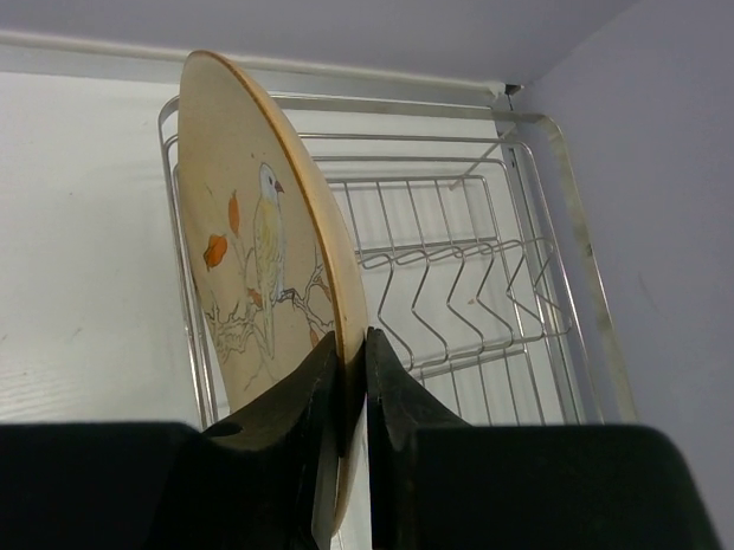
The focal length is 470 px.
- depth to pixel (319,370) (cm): 11
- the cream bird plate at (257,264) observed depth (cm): 21
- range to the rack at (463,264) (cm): 45
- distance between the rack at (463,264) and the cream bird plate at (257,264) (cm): 28
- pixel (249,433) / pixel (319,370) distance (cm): 4
